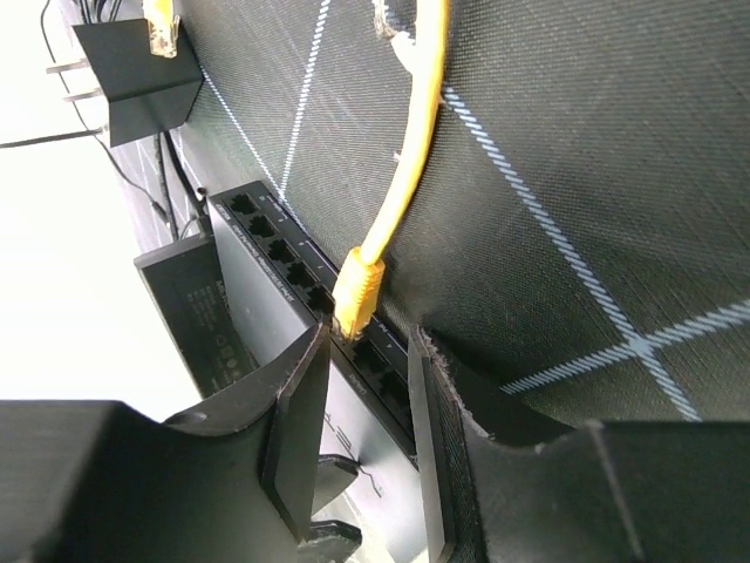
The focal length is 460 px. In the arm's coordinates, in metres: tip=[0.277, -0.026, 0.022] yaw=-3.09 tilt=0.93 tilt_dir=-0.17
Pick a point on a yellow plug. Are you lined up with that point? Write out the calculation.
Yellow plug: at (358, 284)
Spot straight below the gripper: (401, 318)
Offset right in the image ≈ -0.007 m
Offset up in the image ≈ 0.017 m
Image right, in the arm's axes = (cos(yaw), sin(yaw)) = (cos(-3.09), sin(-3.09)) = (-0.999, -0.052)
Image up, in the arm's axes = (-sin(yaw), cos(yaw)) = (0.052, -0.999)
Move = offset right × image right + offset up × image up = -0.007 × (-0.999, -0.052) + 0.017 × (0.052, -0.999) = (0.008, -0.017) m
Goal = tip + move = (0.277, -0.026) + (0.008, -0.017) = (0.285, -0.043) m
Length of the move = √(0.008² + (-0.017)²) = 0.019 m
Lined up (within 0.02 m)? 0.019 < 0.02, so yes
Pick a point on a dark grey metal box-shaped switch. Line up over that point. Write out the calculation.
Dark grey metal box-shaped switch: at (149, 90)
Spot straight below the gripper: (401, 318)
Offset right in the image ≈ -0.139 m
Offset up in the image ≈ 0.046 m
Image right, in the arm's axes = (cos(yaw), sin(yaw)) = (cos(-3.09), sin(-3.09)) = (-0.999, -0.052)
Image up, in the arm's axes = (-sin(yaw), cos(yaw)) = (0.052, -0.999)
Move = offset right × image right + offset up × image up = -0.139 × (-0.999, -0.052) + 0.046 × (0.052, -0.999) = (0.141, -0.039) m
Goal = tip + move = (0.277, -0.026) + (0.141, -0.039) = (0.418, -0.065) m
Length of the move = √(0.141² + (-0.039)²) = 0.146 m
Lined up before the move (within 0.02 m)? 0.146 ≥ 0.02, so no
